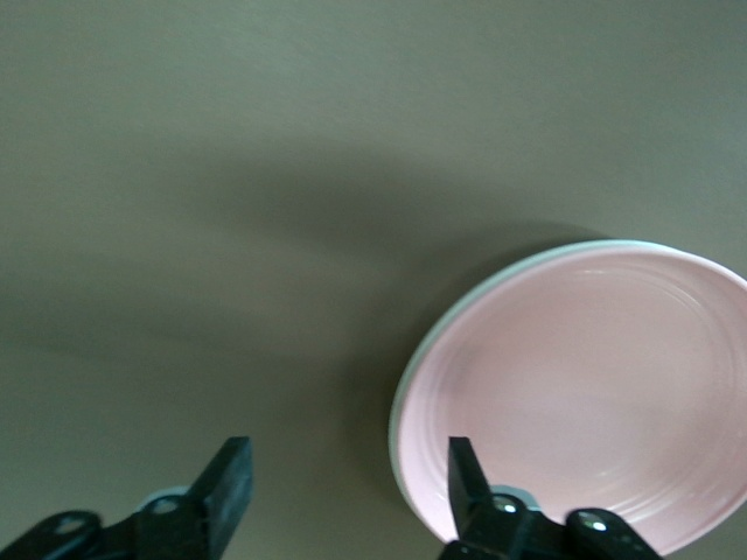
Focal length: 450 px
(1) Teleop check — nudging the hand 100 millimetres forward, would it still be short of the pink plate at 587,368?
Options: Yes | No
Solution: No
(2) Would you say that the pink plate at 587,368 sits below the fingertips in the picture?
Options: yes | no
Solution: no
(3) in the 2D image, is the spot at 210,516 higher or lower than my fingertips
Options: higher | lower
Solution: lower
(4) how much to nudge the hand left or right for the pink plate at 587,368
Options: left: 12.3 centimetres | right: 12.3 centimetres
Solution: right: 12.3 centimetres
